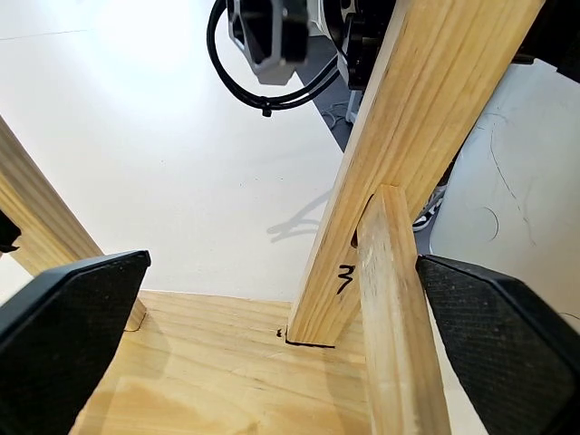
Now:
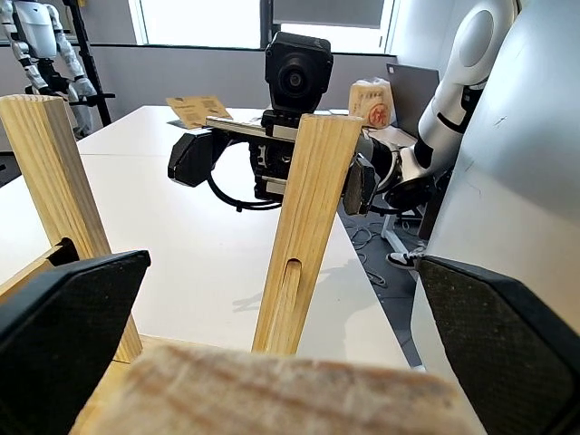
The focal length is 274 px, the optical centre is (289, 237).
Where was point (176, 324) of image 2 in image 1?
hidden
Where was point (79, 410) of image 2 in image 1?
on the gripper
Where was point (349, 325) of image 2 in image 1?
hidden
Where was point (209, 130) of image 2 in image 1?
out of view
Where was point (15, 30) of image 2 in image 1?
out of view
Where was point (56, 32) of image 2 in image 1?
out of view
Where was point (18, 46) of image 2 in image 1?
out of view
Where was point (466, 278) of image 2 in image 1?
on the gripper
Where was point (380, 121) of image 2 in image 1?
out of view
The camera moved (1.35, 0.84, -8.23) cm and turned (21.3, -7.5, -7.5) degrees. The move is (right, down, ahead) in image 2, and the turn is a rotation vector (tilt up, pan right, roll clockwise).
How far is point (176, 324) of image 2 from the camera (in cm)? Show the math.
Same point in image 1: hidden, so can't triangulate
Estimated depth ≈ 30.8 cm
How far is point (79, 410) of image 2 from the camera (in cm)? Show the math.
Same point in image 1: it moves with the camera, so can't triangulate
Estimated depth ≈ 6.7 cm
